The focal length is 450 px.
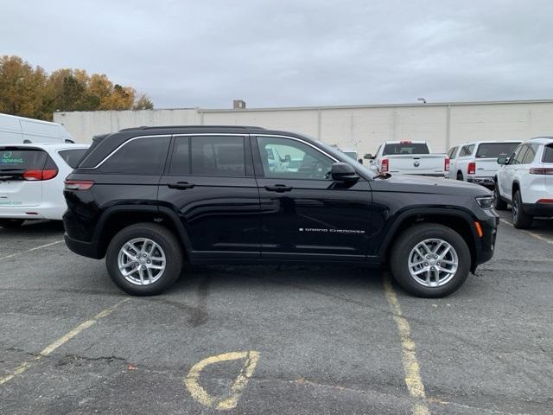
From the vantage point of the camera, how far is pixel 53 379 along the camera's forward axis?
3273mm

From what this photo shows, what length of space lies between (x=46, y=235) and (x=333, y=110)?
19.6 metres

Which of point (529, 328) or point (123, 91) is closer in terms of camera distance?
point (529, 328)

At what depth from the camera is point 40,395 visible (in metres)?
3.06

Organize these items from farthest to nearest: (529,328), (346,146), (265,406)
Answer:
1. (346,146)
2. (529,328)
3. (265,406)

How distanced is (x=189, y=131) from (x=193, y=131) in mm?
40

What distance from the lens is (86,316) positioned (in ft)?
14.7

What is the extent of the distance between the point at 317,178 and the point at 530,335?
96.5 inches

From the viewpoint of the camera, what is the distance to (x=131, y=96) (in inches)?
2844

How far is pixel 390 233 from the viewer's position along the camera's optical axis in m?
4.75

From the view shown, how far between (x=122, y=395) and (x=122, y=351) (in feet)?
2.25

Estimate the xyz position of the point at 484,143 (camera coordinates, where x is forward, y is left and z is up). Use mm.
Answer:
(13305, -6117, 1869)

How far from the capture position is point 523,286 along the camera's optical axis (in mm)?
5316

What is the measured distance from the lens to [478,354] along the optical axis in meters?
3.60

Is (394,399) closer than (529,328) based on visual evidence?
Yes

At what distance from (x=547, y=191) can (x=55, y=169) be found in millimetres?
8436

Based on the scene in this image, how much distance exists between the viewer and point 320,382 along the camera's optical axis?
319 cm

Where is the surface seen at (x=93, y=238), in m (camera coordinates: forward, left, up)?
(4.99, 2.02, -0.34)

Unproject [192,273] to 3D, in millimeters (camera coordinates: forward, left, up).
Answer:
(5883, 1096, -860)

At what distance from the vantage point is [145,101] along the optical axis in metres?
76.1

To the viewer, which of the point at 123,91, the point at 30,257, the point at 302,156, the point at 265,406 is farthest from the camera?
the point at 123,91

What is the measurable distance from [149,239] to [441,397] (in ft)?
10.7

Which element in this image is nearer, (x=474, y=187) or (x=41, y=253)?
(x=474, y=187)
